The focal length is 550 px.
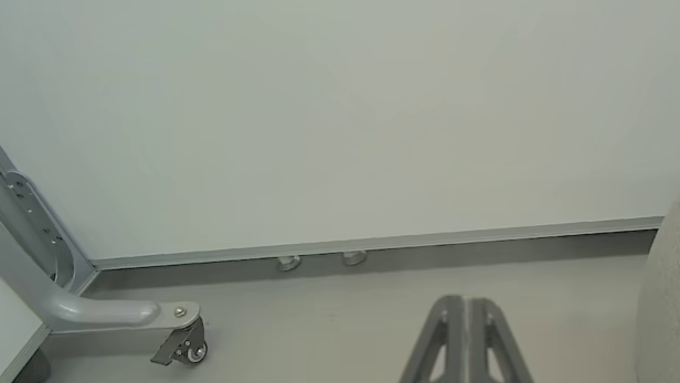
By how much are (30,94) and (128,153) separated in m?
0.124

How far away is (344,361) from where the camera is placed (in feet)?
2.234

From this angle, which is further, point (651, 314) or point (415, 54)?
point (415, 54)

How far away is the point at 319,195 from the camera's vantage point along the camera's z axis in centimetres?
73.6

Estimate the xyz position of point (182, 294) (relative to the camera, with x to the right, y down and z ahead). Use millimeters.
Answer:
(-243, 165, 899)

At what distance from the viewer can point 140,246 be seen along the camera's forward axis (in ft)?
2.809

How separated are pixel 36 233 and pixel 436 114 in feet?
1.967

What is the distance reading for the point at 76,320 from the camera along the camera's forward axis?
0.756m

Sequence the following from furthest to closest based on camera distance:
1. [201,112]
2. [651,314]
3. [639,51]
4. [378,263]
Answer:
[378,263] > [201,112] > [639,51] > [651,314]

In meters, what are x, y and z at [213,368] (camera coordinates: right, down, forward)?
(-0.166, 0.236, 0.738)

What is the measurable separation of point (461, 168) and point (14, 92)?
549 millimetres

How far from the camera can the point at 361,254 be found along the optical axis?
0.850 m

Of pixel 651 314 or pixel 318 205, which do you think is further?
pixel 318 205

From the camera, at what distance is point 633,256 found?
0.689m

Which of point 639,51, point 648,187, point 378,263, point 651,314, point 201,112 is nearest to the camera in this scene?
point 651,314

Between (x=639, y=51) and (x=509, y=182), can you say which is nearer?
(x=639, y=51)

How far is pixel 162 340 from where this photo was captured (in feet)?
2.663

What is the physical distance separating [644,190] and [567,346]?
21.7 cm

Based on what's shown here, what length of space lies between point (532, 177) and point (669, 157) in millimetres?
163

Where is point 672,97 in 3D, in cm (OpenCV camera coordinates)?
(36.5, -10.8, 55.9)

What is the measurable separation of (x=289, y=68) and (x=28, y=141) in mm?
377

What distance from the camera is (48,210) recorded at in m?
0.847

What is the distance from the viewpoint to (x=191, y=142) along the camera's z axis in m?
0.733
